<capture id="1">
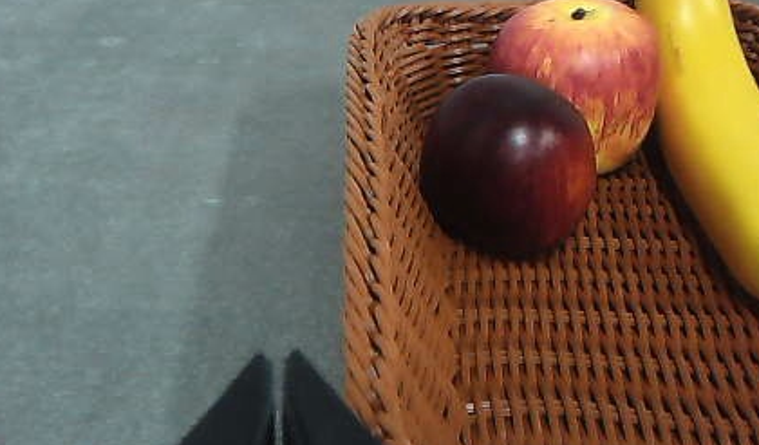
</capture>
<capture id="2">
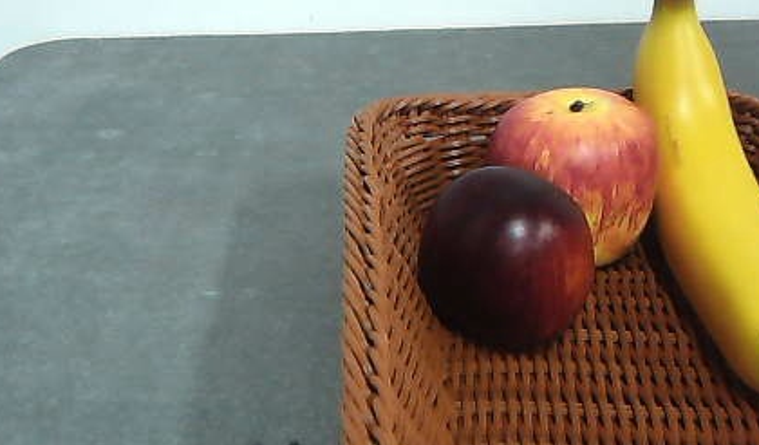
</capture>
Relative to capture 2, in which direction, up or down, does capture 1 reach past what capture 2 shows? down
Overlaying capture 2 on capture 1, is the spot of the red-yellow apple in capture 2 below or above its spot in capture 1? below
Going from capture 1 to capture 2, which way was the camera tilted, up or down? up
